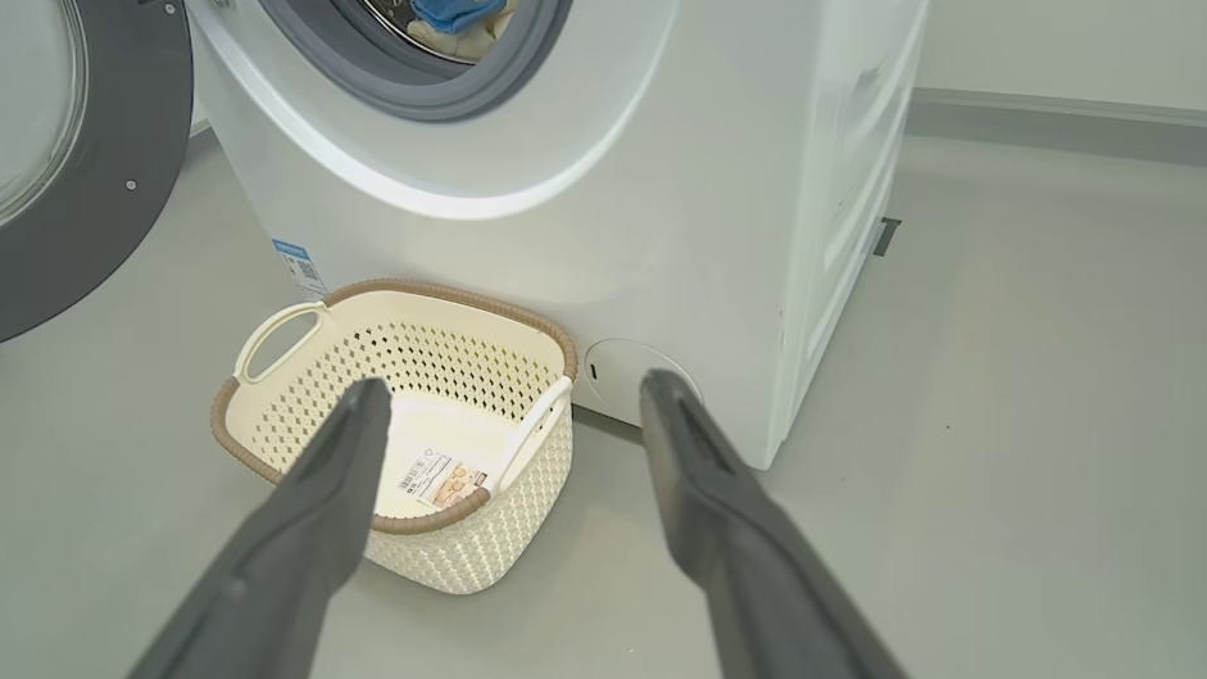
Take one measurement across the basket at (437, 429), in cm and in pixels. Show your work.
Physical size: about 29.8 cm
Edges: (252, 336), (559, 490)
Apparent size = sqrt((559 - 252)^2 + (490 - 336)^2) = 343 px
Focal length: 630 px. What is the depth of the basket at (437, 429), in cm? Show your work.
Depth = focal length * physical size / apparent size = 630 * 29.8 / 343 = 54.7 cm
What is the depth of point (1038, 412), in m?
0.52
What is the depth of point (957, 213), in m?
0.75
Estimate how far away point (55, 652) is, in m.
0.51
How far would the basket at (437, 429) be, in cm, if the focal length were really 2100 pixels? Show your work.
Depth = focal length * physical size / apparent size = 2100 * 29.8 / 343 = 182.4 cm
